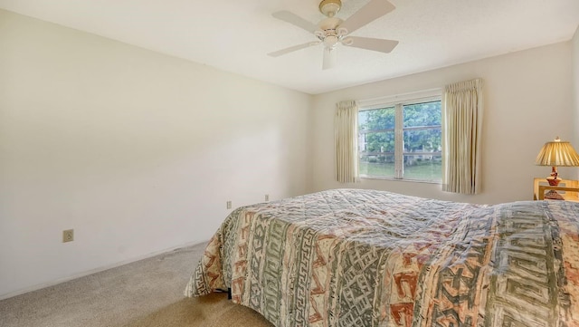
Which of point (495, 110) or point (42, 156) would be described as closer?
point (42, 156)

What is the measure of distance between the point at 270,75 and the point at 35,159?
112 inches

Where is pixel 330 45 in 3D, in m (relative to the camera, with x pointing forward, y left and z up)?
(2.06, -0.35, 1.00)

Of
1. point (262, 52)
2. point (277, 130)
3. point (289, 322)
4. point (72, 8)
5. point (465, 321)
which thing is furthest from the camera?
point (277, 130)

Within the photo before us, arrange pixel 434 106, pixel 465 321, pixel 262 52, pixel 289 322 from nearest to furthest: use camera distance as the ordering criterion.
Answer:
pixel 465 321, pixel 289 322, pixel 262 52, pixel 434 106

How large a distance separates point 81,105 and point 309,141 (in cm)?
351

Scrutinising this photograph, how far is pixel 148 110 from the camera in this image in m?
2.80

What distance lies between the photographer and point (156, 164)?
9.43ft

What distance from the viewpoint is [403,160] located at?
385 centimetres

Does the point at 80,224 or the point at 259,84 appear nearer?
the point at 80,224

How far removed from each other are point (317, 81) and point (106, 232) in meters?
3.46

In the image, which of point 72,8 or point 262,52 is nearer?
point 72,8

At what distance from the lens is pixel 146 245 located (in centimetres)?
277

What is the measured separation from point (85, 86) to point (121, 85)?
1.02 feet

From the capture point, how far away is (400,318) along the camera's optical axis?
3.19 feet

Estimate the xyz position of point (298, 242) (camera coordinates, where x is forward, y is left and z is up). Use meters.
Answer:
(1.42, -0.05, -0.46)

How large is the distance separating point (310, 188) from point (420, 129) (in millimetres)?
2239

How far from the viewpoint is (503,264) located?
895 millimetres

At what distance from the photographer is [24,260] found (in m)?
2.07

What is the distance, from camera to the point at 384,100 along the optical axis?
3.94m

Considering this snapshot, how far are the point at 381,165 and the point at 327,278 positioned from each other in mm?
3226

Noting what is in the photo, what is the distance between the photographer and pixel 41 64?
215 centimetres

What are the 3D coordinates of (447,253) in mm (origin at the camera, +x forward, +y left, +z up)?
(1048, -685, -389)
